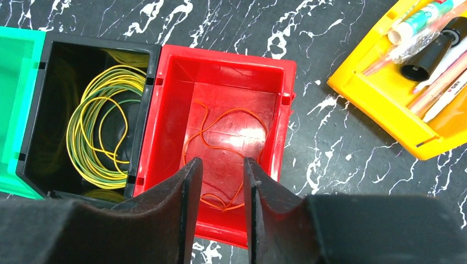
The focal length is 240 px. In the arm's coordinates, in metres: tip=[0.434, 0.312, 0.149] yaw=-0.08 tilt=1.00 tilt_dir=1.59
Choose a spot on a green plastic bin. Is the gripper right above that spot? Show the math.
Green plastic bin: at (21, 41)
Going straight down, the gripper lands at: (242, 163)
Offset right in the image ~ -0.220 m
Offset up in the image ~ 0.126 m
Image right, in the arm's axes = (cos(yaw), sin(yaw)) = (cos(-0.08), sin(-0.08)) = (0.997, -0.080)
Image up, in the arm's axes = (-sin(yaw), cos(yaw)) = (0.080, 0.997)
Move = offset right * image right + offset up * image up = -0.220 * (0.997, -0.080) + 0.126 * (0.080, 0.997) = (-0.209, 0.143) m
Goal = tip + move = (0.434, 0.312) + (-0.209, 0.143) = (0.225, 0.455) m
Length of the move = sqrt((-0.209)**2 + 0.143**2) = 0.253 m
Lined up (within 0.02 m)? 0.253 >= 0.02, so no
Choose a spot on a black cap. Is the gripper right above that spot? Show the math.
Black cap: at (417, 69)
Going straight down, the gripper lands at: (242, 163)
Offset right in the image ~ 0.190 m
Offset up in the image ~ 0.098 m
Image right, in the arm's axes = (cos(yaw), sin(yaw)) = (cos(-0.08), sin(-0.08)) = (0.997, -0.080)
Image up, in the arm's axes = (-sin(yaw), cos(yaw)) = (0.080, 0.997)
Move = offset right * image right + offset up * image up = 0.190 * (0.997, -0.080) + 0.098 * (0.080, 0.997) = (0.197, 0.083) m
Goal = tip + move = (0.434, 0.312) + (0.197, 0.083) = (0.631, 0.395) m
Length of the move = sqrt(0.197**2 + 0.083**2) = 0.214 m
Lined up (within 0.02 m)? 0.214 >= 0.02, so no
